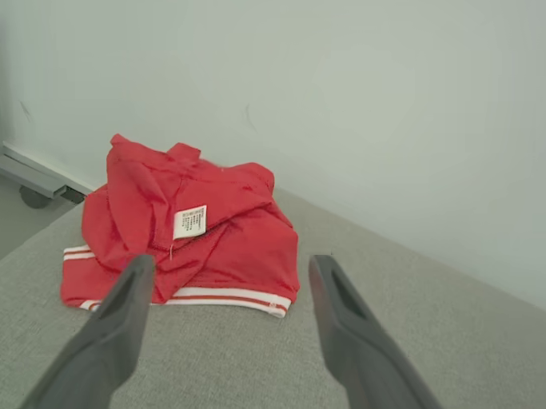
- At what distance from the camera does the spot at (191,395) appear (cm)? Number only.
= 24.8
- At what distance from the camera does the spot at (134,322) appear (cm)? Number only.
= 8.2
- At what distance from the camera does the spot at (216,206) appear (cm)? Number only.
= 31.4
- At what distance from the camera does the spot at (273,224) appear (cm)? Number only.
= 32.1
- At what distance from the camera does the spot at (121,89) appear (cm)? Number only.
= 66.2
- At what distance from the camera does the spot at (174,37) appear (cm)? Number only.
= 59.8
